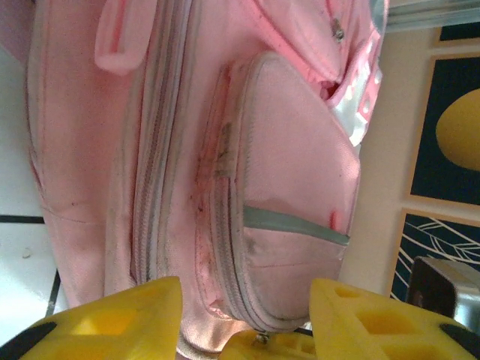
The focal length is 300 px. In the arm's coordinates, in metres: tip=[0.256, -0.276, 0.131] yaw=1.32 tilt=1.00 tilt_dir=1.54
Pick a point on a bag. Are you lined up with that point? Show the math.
Bag: pixel (199, 127)
Where the gripper would land if lowered straight down: (140, 247)
Gap right in the picture ≈ 0.032 m
Gap up in the picture ≈ 0.046 m
Picture right, in the arm's axes = (cos(yaw), sin(yaw)) = (cos(1.32), sin(1.32)) = (0.248, 0.969)
Picture up, in the arm's axes = (-sin(yaw), cos(yaw)) = (-0.969, 0.248)
Move = gap right × picture right + gap up × picture up = 0.032 × (0.248, 0.969) + 0.046 × (-0.969, 0.248) = (-0.037, 0.042) m
New position = tip + move = (0.256, -0.276) + (-0.037, 0.042) = (0.219, -0.234) m
Length of the move = √((-0.037)² + 0.042²) = 0.056 m
Lined up (within 0.02 m)? 0.056 ≥ 0.02, so no
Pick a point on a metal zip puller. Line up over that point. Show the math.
Metal zip puller: pixel (339, 34)
Where the gripper would land if lowered straight down: (140, 247)
Gap right in the picture ≈ 0.155 m
Gap up in the picture ≈ 0.101 m
Picture right, in the arm's axes = (cos(yaw), sin(yaw)) = (cos(1.32), sin(1.32)) = (0.248, 0.969)
Picture up, in the arm's axes = (-sin(yaw), cos(yaw)) = (-0.969, 0.248)
Move = gap right × picture right + gap up × picture up = 0.155 × (0.248, 0.969) + 0.101 × (-0.969, 0.248) = (-0.059, 0.175) m
New position = tip + move = (0.256, -0.276) + (-0.059, 0.175) = (0.197, -0.101) m
Length of the move = √((-0.059)² + 0.175²) = 0.185 m
Lined up before moving (within 0.02 m)? 0.185 ≥ 0.02, so no
